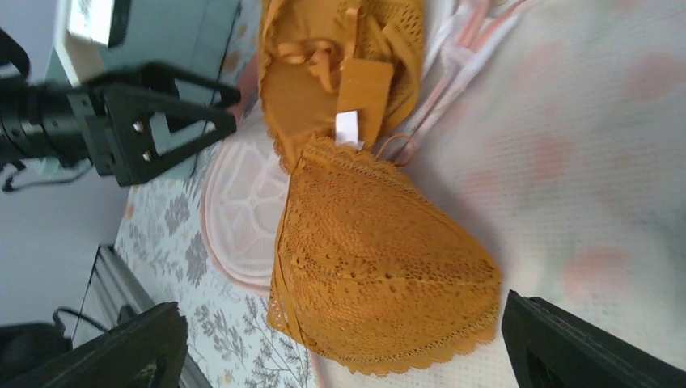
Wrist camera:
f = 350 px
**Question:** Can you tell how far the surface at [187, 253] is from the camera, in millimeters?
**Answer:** 415 mm.

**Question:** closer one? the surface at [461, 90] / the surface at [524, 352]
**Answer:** The surface at [524, 352].

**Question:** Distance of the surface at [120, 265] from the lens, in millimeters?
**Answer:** 569 mm.

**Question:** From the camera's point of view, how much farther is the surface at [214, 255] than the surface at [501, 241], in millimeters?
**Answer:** 124 mm.

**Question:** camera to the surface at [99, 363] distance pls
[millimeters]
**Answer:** 65 mm.

